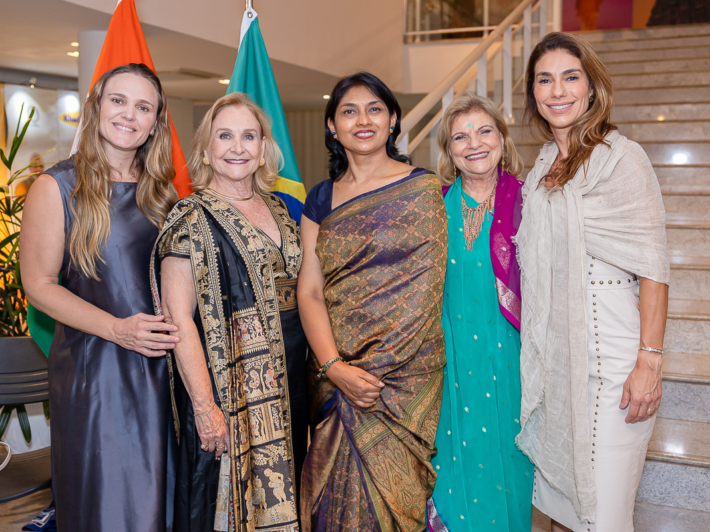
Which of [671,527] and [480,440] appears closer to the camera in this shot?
[480,440]

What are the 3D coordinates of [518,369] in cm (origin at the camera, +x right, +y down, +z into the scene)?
(50, 32, 191)

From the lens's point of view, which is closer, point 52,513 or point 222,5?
point 52,513

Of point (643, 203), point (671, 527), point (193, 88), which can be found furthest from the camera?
point (193, 88)

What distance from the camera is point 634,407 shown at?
5.32ft

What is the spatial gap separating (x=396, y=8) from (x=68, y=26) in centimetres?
480

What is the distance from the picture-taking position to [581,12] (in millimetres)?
9381

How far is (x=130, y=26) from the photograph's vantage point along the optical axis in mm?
2336

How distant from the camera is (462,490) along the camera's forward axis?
76.2 inches

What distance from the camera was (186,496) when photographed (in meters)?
1.70

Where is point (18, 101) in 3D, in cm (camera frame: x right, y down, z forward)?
(-359, -176, 661)

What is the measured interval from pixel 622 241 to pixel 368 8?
6460 mm

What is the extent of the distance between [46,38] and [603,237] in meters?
4.72

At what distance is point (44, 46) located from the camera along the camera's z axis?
16.9ft

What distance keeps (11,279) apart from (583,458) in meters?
2.77

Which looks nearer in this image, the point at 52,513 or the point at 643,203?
the point at 643,203

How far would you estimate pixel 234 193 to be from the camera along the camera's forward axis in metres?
1.84

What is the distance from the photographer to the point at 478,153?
1.89m

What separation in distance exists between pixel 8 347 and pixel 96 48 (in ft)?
8.92

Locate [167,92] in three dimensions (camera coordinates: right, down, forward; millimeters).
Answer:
(-2315, -2147, 7639)

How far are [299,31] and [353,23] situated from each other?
130cm

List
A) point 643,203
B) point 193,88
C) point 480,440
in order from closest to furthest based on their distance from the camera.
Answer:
1. point 643,203
2. point 480,440
3. point 193,88

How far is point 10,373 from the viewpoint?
2.40 metres
